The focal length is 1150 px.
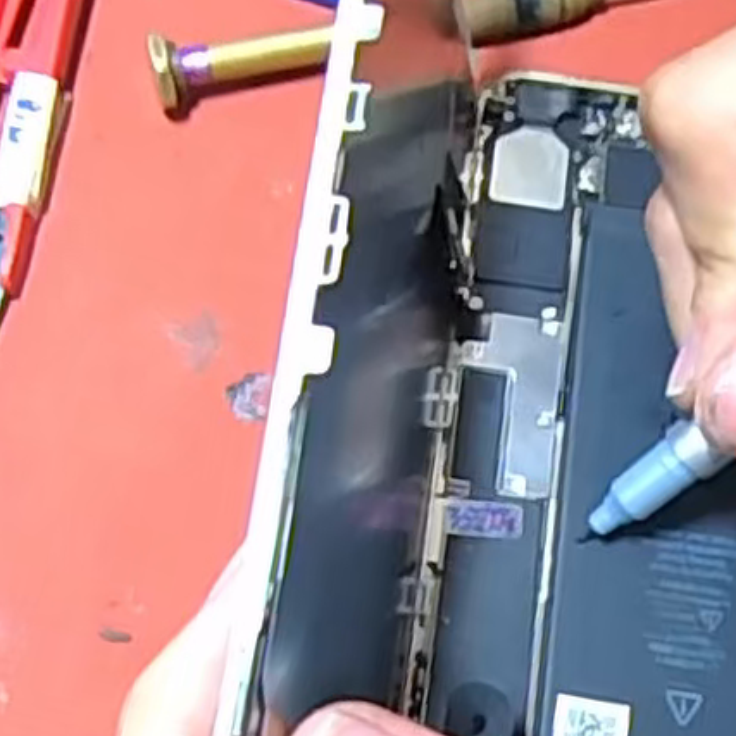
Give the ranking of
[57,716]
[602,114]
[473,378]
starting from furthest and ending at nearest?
[602,114], [473,378], [57,716]

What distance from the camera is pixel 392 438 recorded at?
0.208 meters

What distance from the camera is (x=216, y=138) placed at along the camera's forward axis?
23.1cm

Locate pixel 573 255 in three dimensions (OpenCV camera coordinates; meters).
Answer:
(0.039, -0.021, 0.220)

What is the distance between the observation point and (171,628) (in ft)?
0.637

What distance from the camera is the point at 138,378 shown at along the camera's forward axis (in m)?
0.209

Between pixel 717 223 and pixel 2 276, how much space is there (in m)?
0.126

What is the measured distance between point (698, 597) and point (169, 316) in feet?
0.354

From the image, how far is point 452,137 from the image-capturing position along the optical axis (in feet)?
0.756

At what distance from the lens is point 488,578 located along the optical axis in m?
0.194

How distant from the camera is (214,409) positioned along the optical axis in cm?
20.8

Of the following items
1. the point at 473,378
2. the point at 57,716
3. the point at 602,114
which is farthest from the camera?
the point at 602,114

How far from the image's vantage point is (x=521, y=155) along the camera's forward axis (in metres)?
0.227

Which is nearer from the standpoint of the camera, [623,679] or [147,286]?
[623,679]

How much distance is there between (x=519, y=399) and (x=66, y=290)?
3.39 inches

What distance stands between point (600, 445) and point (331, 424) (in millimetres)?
50

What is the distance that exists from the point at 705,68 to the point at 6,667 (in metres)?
0.143

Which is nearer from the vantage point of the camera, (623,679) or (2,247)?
(623,679)

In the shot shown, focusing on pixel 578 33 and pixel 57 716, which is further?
pixel 578 33

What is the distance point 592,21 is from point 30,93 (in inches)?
4.50

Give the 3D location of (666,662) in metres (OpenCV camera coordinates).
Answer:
(0.050, 0.050, 0.190)

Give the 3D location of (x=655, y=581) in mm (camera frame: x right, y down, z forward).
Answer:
(50, 37, 195)

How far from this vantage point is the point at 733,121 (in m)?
0.157
